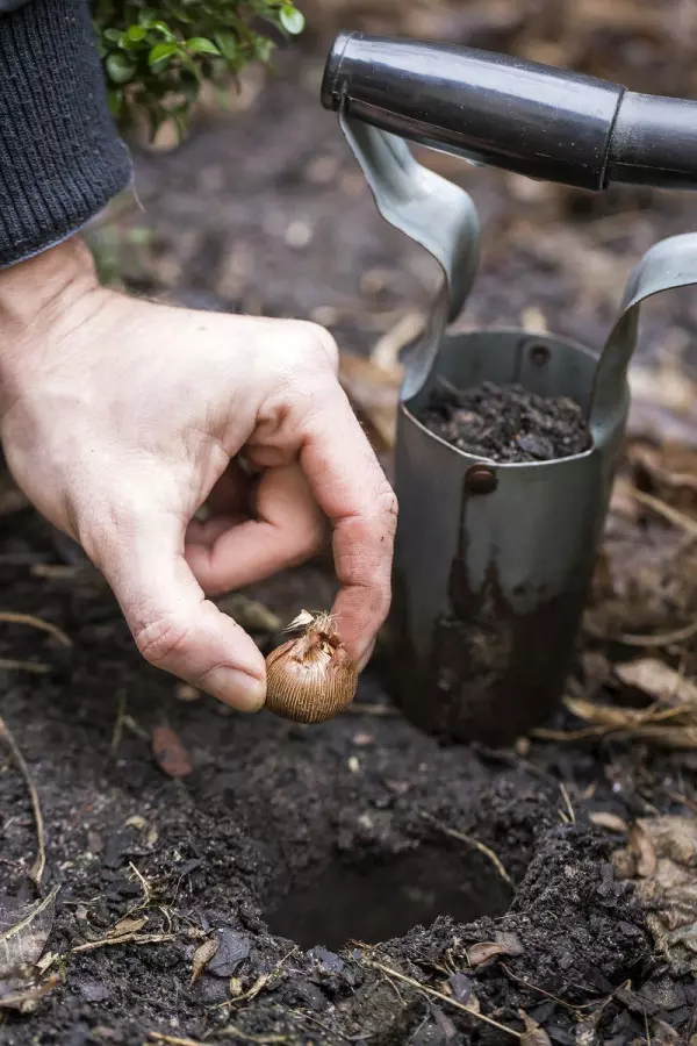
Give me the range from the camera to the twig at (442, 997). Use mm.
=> 428
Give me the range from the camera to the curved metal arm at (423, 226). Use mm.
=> 495
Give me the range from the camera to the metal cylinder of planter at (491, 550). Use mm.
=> 496
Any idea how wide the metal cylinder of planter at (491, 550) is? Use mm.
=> 63
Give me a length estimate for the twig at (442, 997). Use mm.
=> 48
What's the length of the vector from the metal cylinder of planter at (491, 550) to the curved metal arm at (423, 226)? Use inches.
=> 4.1
